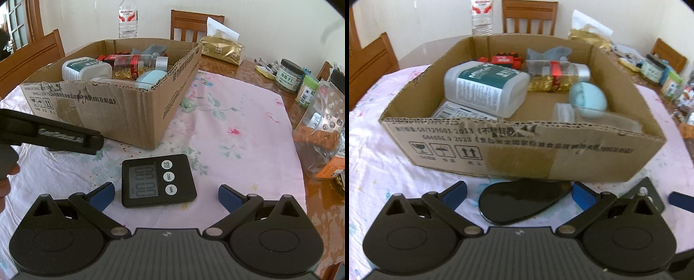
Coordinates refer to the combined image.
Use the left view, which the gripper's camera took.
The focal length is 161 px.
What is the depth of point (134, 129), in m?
0.15
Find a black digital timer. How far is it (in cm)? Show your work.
Pixel: (158, 181)
Edges: (121, 185), (192, 177)
Apparent span = √((192 − 121)² + (185 − 177)²) = 71 px
Physical span ≈ 6.8 cm
Depth = focal length × physical span ÷ apparent span = 161 × 6.8 ÷ 71 = 15.4 cm
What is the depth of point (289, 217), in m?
0.05
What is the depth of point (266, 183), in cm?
15.3
